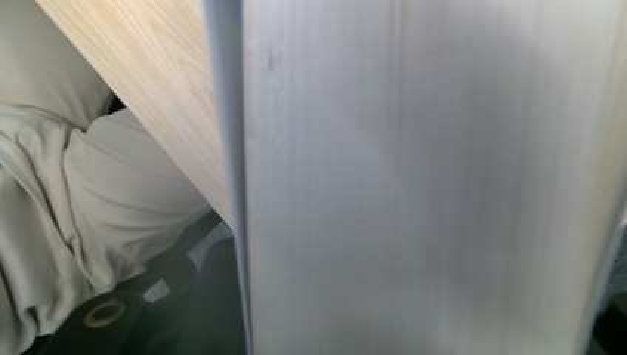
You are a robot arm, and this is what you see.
Question: What depth does the camera see the surface at 67,246 at?
Answer: 38.1 cm

Question: Looking at this photo, what's the depth of the surface at 126,237?
Answer: 38.7 cm

Question: Find the depth of the surface at 101,225.
Answer: 37.8 cm

Question: Could you figure out which of the surface at 62,230 and the surface at 144,59 is farther away?
Answer: the surface at 62,230

